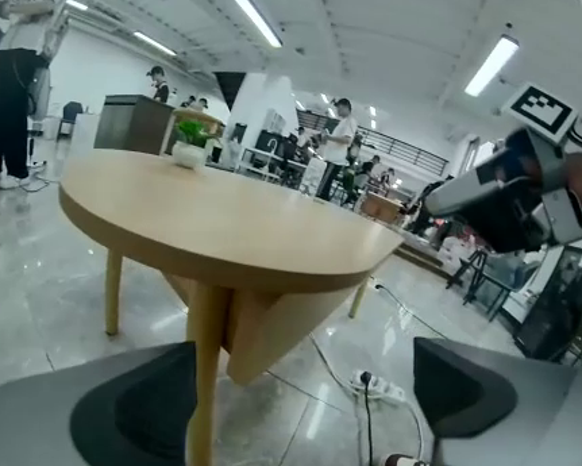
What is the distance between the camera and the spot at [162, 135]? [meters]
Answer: 1.50
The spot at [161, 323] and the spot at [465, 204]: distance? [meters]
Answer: 0.77
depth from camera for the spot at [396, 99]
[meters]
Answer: 3.18
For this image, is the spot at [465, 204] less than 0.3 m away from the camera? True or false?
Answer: true
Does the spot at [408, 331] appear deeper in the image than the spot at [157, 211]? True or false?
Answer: true
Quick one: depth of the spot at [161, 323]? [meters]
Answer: 0.56
